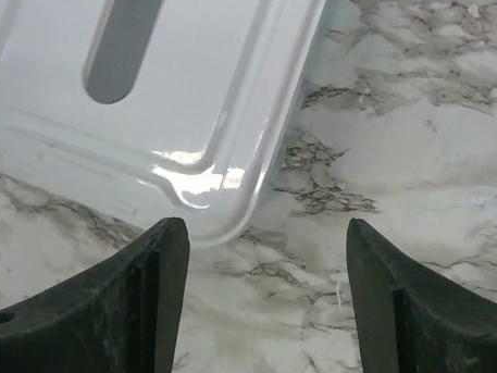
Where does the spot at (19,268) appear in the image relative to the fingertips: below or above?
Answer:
In the image, the spot at (19,268) is below the fingertips.
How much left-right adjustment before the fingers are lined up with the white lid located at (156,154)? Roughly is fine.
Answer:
For the white lid located at (156,154): 7 cm to the left.
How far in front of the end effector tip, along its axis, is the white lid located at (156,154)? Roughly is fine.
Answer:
Around 10 cm forward.
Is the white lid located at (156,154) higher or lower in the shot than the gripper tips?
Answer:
The white lid located at (156,154) is higher in the shot.
